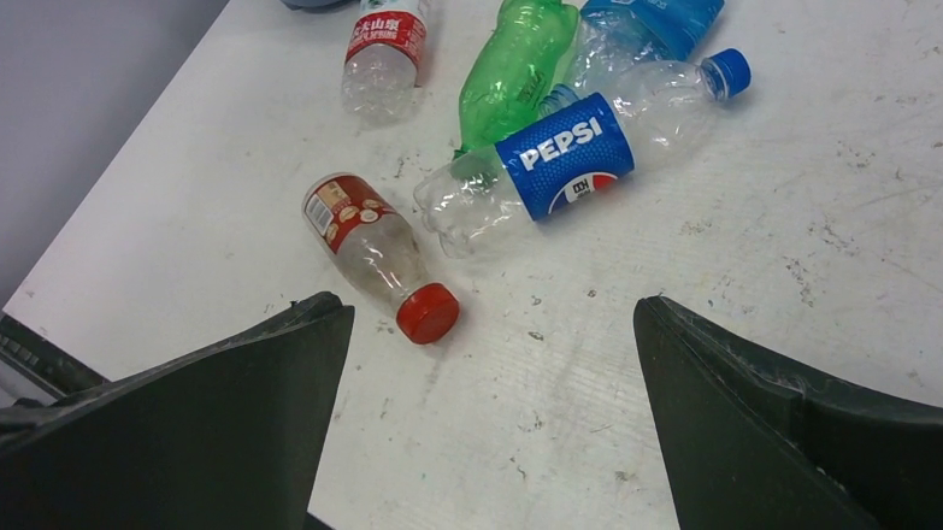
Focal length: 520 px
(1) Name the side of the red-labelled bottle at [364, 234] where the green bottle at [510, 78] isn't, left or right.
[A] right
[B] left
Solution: B
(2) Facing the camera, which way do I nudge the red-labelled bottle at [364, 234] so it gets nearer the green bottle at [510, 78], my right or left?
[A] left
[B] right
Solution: A
